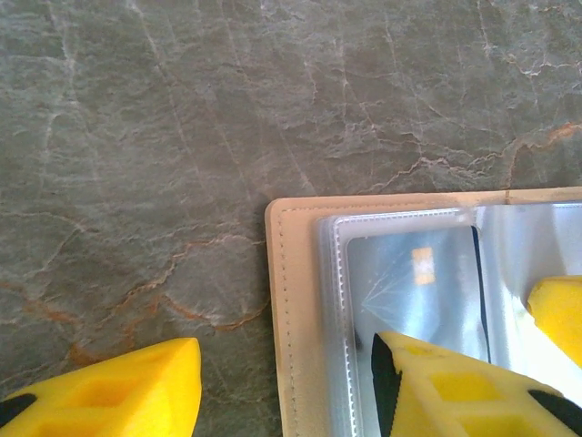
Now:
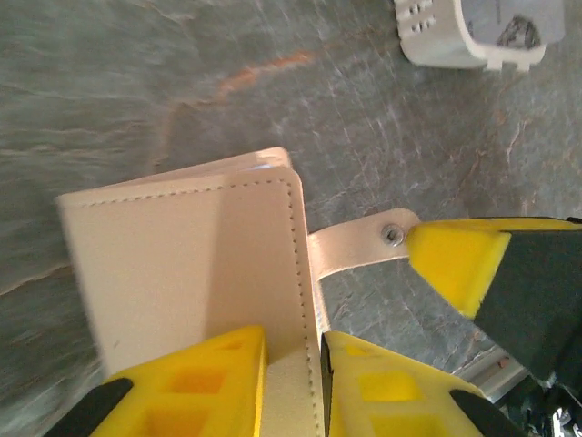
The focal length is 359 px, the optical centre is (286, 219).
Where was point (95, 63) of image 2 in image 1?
[478, 101]
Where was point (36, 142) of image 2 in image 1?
[439, 155]
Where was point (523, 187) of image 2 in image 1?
out of view
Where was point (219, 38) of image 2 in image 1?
[552, 95]
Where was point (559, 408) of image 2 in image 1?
out of view
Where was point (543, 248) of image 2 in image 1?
out of view
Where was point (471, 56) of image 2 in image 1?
out of view
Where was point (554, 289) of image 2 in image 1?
out of view
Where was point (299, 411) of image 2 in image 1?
out of view
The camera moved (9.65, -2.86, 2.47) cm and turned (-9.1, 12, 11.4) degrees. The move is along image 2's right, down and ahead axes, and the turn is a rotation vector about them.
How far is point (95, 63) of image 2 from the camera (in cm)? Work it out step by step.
Same point in image 1: (478, 101)
Lens distortion: small
Corrected for the turn = (478, 101) rotated by (9.1, -12, -11.4) degrees = (369, 17)
Disparity in x = 369 − 95 = 274 px
Pixels from centre = 369 − 286 = 83 px
Depth = (focal length × move right − pixels from centre × move ahead) / disparity = (359 × 9.65 − 83 × 2.47) / 274 = (3464.35 − 205.01) / 274 = 3259.34 / 274 = 11.9 cm
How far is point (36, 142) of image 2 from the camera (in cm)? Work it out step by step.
Same point in image 1: (439, 155)
Lens distortion: small
Corrected for the turn = (439, 155) rotated by (9.1, -12, -11.4) degrees = (341, 78)
Disparity in x = 341 − 36 = 305 px
Pixels from centre = 341 − 286 = 55 px
Depth = (focal length × move right − pixels from centre × move ahead) / disparity = (359 × 9.65 − 55 × 2.47) / 305 = (3464.35 − 135.85) / 305 = 3328.5 / 305 = 10.9 cm
